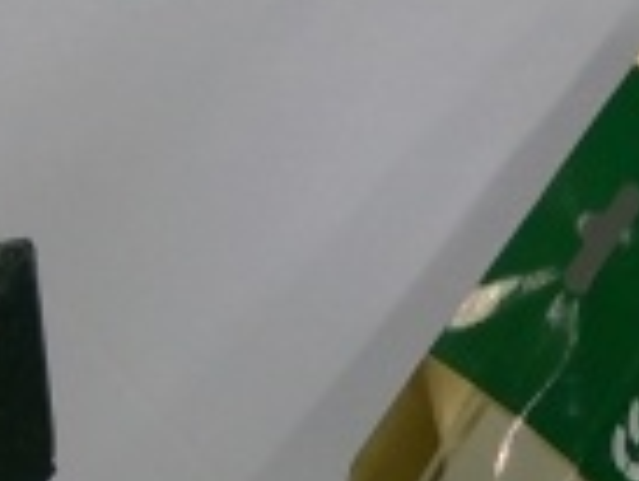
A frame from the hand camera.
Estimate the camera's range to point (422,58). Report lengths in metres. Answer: 0.220 m
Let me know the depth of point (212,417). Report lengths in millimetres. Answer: 188 mm
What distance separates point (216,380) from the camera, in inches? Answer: 7.5 in
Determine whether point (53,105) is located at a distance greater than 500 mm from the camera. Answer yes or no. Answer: No
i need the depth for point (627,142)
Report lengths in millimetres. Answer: 178 mm
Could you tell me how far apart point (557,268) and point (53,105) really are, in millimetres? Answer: 121 mm
